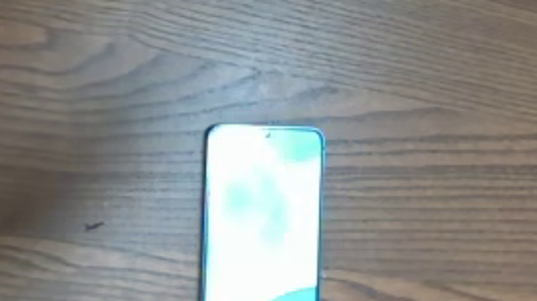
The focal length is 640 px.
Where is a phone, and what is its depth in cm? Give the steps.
Pixel: (263, 160)
Endpoints: (203, 252), (320, 255)
Size in pixels = √((320 - 203)² + (255 - 252)²) = 117 px
Physical size ≈ 7.4 cm
Distance from the camera = focal length · physical size / size in pixels = 640 · 7.4 / 117 = 40.5 cm
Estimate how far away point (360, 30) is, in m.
0.424
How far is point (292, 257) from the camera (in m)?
0.395
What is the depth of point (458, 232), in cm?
43.7
